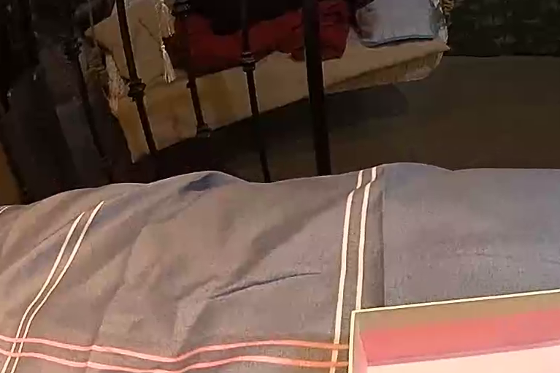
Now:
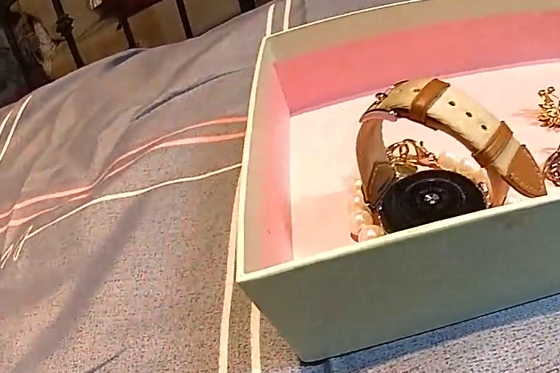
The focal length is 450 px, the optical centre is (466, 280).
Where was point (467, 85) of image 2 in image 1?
[523, 366]
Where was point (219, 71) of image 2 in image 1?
[297, 268]
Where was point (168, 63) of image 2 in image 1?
[245, 224]
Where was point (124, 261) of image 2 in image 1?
out of view
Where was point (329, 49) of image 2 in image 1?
[409, 325]
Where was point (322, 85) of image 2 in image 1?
[399, 347]
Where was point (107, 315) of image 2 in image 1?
out of view
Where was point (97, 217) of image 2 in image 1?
out of view
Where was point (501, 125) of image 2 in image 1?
out of view
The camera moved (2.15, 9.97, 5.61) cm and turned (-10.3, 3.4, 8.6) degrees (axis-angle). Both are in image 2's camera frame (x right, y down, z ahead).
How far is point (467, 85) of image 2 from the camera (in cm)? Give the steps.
Match in image 1: (523, 366)
Lens distortion: too large to triangulate
Depth ≈ 22.0 cm
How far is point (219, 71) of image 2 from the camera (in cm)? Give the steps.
Match in image 1: (297, 268)
Lens distortion: too large to triangulate
Depth ≈ 25.3 cm
